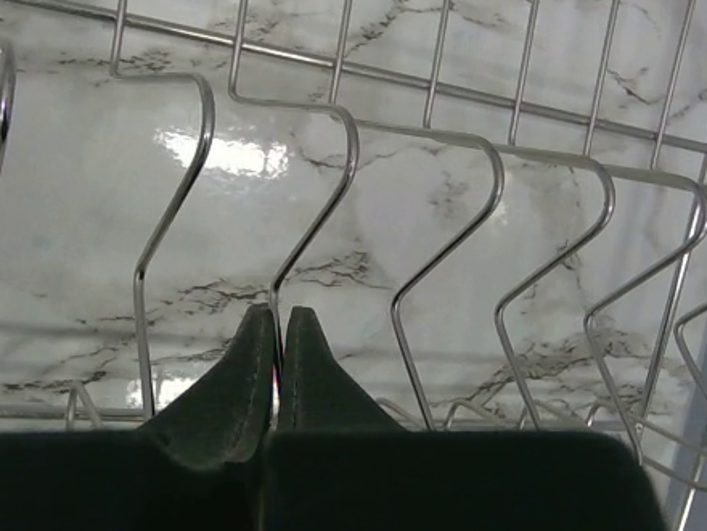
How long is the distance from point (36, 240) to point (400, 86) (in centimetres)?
12.8

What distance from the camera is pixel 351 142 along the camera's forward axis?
214 millimetres

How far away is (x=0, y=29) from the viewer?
6.61 inches

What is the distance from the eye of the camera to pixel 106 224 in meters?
0.191

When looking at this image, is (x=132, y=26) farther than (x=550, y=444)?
Yes

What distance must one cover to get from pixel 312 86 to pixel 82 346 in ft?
0.367

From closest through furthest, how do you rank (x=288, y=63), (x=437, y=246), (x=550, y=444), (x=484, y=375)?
(x=550, y=444), (x=288, y=63), (x=437, y=246), (x=484, y=375)

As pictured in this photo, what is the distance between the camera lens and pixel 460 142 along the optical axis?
0.751 ft

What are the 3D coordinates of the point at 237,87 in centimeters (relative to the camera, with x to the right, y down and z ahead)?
(-3.7, -5.6, 19.6)

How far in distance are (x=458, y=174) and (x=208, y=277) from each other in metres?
0.097

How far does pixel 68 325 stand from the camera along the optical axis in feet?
0.636

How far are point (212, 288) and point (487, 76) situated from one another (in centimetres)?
12.3

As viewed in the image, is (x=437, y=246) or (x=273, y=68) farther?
(x=437, y=246)

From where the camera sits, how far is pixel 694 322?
295 millimetres

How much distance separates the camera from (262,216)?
209mm

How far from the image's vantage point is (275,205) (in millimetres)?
209

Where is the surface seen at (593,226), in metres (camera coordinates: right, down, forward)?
(0.096, -0.016, 0.260)

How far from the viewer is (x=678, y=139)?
0.871 feet

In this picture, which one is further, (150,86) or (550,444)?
(150,86)

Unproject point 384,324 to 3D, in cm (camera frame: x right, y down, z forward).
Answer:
(1.1, 2.1, 23.5)

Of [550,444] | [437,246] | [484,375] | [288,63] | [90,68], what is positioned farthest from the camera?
[484,375]

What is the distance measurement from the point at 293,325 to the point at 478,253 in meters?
0.130

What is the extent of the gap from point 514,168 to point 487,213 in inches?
0.81
